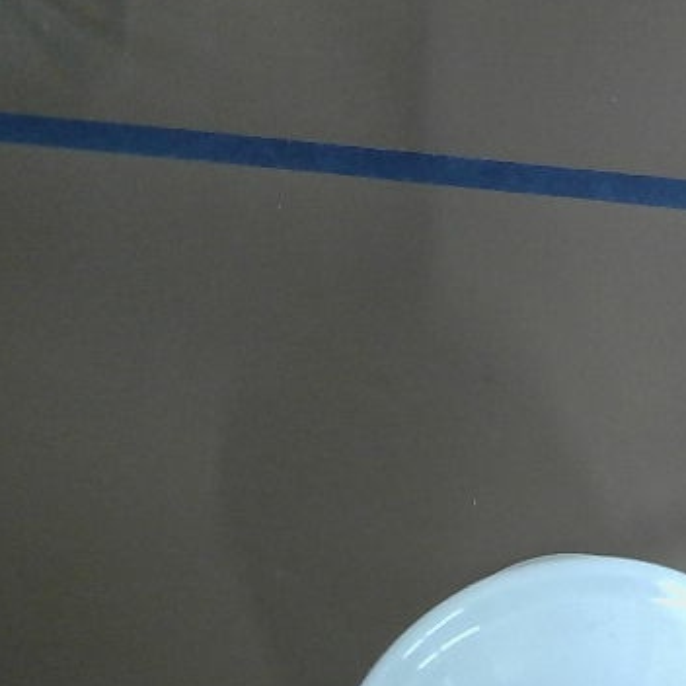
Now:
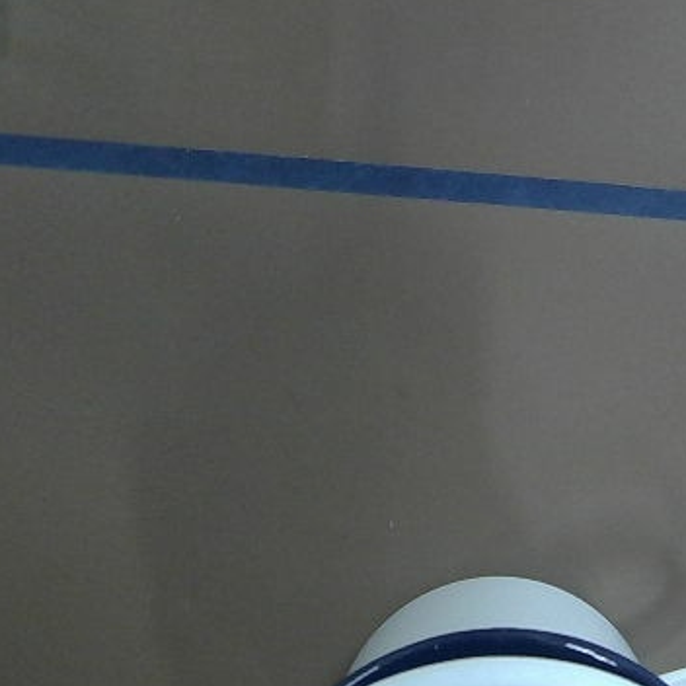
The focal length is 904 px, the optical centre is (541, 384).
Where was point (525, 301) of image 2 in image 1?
[608, 292]
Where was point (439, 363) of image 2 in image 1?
[524, 350]
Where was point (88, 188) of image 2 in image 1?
[197, 176]
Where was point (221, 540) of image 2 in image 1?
[313, 514]
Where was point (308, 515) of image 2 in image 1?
[396, 492]
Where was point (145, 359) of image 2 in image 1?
[246, 340]
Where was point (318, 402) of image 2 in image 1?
[408, 385]
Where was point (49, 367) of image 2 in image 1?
[157, 345]
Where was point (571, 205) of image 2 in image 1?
[655, 200]
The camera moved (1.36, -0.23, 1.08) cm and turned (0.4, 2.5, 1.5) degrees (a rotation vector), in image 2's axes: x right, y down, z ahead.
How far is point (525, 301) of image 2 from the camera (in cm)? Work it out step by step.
In image 1: (608, 292)
Lens distortion: small
Corrected for the turn = (608, 292) rotated by (-0.4, -2.5, -1.5) degrees = (566, 297)
Shift in x = 566 − 525 = 41 px
Pixels from centre = 566 − 541 = 25 px
Depth = (focal length × move right − pixels from centre × move ahead) ÷ shift = (904 × 1.36 − 25 × 1.08) ÷ 41 = (1229.44 − 27) ÷ 41 = 1202.44 ÷ 41 = 29.3 cm
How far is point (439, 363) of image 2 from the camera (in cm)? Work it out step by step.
In image 1: (524, 350)
Lens distortion: small
Corrected for the turn = (524, 350) rotated by (-0.4, -2.5, -1.5) degrees = (484, 357)
Shift in x = 484 − 439 = 45 px
Pixels from centre = 484 − 541 = -57 px
Depth = (focal length × move right − pixels from centre × move ahead) ÷ shift = (904 × 1.36 − (-57) × 1.08) ÷ 45 = (1229.44 − (-61.56)) ÷ 45 = 1291 ÷ 45 = 28.7 cm
